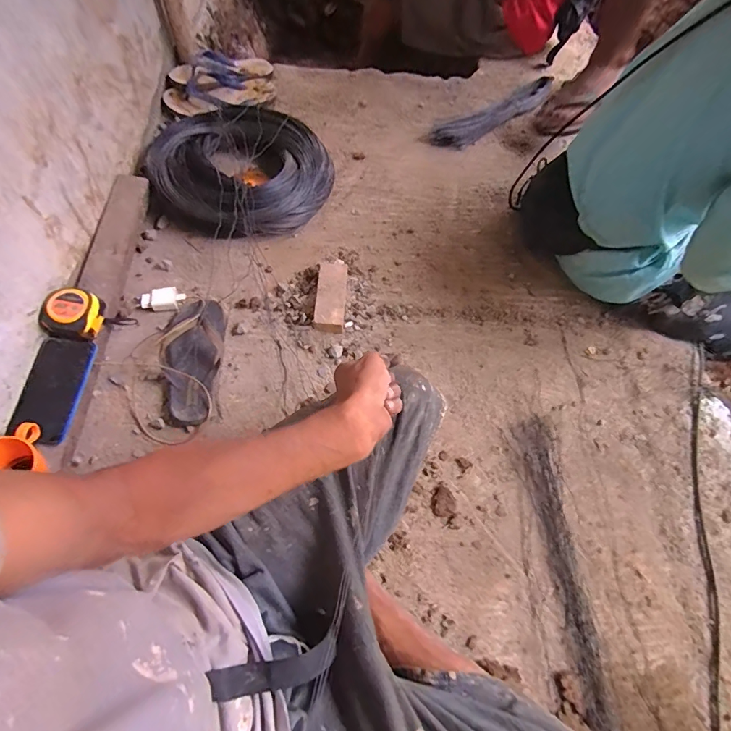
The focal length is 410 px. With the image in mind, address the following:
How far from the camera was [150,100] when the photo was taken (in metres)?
0.844

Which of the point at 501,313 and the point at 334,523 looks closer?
the point at 334,523

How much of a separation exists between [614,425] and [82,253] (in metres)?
0.975

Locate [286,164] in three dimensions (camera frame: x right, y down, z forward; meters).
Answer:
(-0.164, -0.415, 0.838)

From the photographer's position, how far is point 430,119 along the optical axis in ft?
3.338

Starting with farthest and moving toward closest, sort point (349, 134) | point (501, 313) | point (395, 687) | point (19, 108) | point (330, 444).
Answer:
point (349, 134)
point (501, 313)
point (19, 108)
point (395, 687)
point (330, 444)

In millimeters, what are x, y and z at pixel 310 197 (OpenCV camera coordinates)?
(-112, -342, 829)

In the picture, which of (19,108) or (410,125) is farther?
(410,125)

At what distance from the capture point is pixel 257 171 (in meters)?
0.876

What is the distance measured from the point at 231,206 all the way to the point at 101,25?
1.097 feet

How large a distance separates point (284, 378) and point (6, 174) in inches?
18.08

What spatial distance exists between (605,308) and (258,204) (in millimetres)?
724

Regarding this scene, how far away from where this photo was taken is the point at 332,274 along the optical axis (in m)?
0.773

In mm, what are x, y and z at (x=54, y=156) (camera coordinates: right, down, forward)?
(-463, -311, 605)

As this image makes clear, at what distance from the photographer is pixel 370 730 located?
384mm

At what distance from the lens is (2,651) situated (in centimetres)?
17.3

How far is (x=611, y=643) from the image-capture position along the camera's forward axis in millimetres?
588

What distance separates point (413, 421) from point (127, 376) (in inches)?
19.49

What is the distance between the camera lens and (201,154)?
799 mm

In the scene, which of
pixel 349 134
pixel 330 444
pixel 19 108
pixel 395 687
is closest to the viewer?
pixel 330 444

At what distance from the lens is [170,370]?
670mm

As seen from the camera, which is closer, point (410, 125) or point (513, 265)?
point (513, 265)

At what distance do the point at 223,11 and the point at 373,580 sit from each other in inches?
64.80
